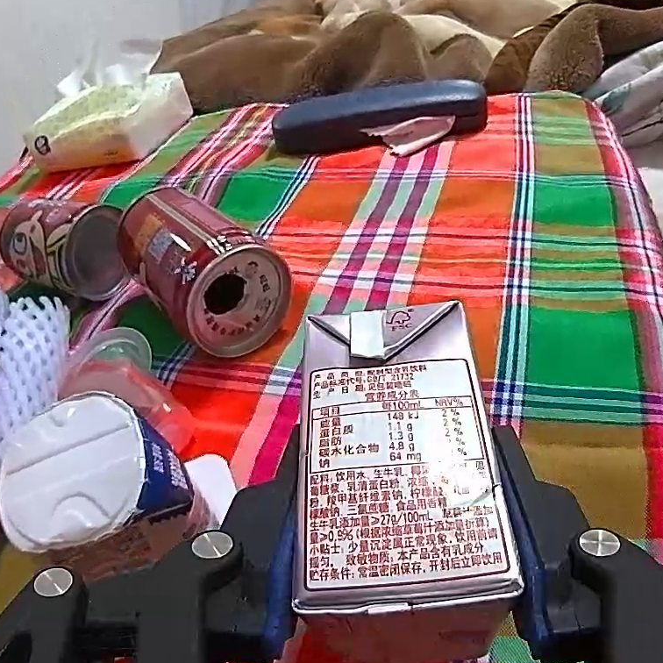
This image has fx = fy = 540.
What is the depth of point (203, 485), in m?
0.165
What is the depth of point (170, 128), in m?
0.420
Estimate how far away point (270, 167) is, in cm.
33.8
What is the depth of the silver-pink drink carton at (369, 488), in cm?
9.1
